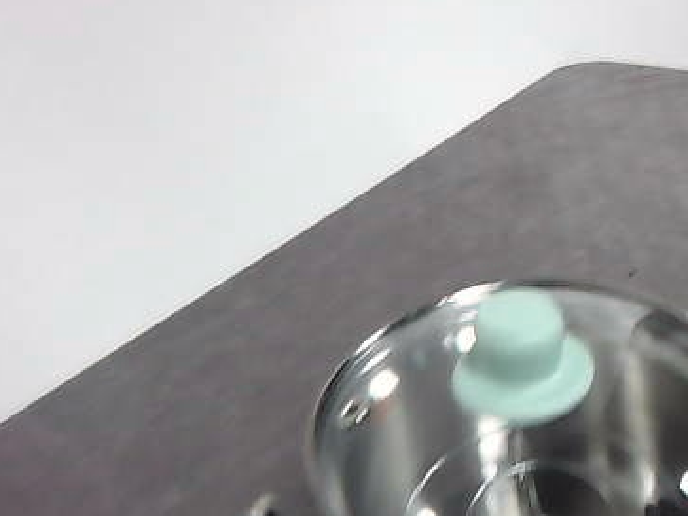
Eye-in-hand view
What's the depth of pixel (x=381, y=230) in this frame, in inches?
29.3 in.

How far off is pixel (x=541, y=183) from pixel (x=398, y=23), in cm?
19.4 cm.

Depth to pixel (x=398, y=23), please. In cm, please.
79.8 cm.

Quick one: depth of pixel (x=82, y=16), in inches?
23.7 in.

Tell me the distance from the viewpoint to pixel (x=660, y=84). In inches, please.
35.1 in.

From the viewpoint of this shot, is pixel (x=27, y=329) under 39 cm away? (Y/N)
N.

